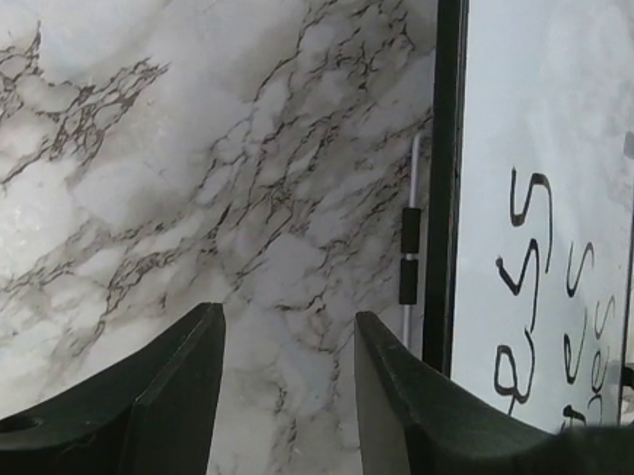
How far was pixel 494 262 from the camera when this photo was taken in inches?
6.50

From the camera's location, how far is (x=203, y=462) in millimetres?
117

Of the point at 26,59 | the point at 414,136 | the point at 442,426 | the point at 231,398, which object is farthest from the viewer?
the point at 414,136

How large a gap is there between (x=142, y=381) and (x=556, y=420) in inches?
7.41

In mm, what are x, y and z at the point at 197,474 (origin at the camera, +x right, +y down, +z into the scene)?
(-24, 48, 114)

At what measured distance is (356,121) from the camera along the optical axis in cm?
31.7

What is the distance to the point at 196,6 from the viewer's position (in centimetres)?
28.2

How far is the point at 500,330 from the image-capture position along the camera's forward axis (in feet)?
0.56

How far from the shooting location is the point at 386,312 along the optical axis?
33.0 centimetres

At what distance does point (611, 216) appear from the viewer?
0.29 m

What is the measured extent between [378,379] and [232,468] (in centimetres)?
23.2

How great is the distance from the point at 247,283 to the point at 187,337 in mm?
181

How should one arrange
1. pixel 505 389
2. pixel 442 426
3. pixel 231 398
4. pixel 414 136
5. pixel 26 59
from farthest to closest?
pixel 414 136 > pixel 231 398 > pixel 26 59 > pixel 505 389 > pixel 442 426

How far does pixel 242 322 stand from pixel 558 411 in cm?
15.5

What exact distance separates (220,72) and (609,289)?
0.748 ft

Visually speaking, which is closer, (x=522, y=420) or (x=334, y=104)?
(x=522, y=420)

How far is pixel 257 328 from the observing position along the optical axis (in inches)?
11.83

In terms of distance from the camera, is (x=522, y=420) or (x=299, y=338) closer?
(x=522, y=420)

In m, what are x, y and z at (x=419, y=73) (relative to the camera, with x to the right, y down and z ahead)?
(0.059, -0.094, 0.332)

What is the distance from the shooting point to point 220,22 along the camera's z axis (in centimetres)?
28.6

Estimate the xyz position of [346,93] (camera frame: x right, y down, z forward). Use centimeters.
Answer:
(1.6, -7.8, 31.5)

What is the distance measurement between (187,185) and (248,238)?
0.135ft

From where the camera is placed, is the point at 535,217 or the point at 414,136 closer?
the point at 535,217
